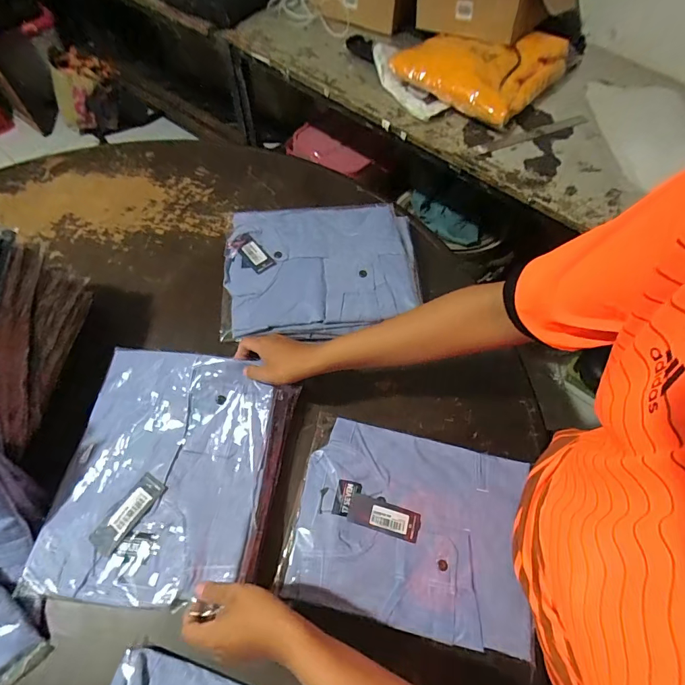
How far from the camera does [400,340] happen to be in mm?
484

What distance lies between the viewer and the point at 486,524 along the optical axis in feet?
1.791

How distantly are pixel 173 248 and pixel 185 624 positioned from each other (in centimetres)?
63.4

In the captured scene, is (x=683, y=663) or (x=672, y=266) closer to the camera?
(x=683, y=663)

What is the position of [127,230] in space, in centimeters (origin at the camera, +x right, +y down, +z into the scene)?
(-44.2, -23.0, 81.0)

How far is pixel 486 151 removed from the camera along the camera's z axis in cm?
84.7

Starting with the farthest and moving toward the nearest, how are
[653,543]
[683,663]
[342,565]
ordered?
1. [342,565]
2. [653,543]
3. [683,663]

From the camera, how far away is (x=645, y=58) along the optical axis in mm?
1055

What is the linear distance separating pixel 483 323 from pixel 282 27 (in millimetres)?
1019

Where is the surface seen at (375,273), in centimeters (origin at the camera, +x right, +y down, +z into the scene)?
(5.7, -12.0, 68.7)

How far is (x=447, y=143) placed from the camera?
840 mm

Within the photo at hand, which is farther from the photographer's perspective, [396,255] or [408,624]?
[396,255]

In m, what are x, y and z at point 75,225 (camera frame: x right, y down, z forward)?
(-0.548, -0.240, 0.809)

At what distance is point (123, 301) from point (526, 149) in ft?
2.882

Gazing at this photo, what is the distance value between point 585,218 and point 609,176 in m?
0.146

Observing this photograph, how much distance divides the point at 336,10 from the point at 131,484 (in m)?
1.234

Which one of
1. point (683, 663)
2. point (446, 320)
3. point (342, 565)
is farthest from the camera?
point (342, 565)

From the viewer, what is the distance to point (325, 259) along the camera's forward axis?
69.4 cm

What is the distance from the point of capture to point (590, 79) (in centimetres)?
98.7

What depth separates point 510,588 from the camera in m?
0.513

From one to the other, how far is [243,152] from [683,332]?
2.920 feet

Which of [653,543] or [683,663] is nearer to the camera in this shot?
[683,663]

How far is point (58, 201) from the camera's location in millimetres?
852
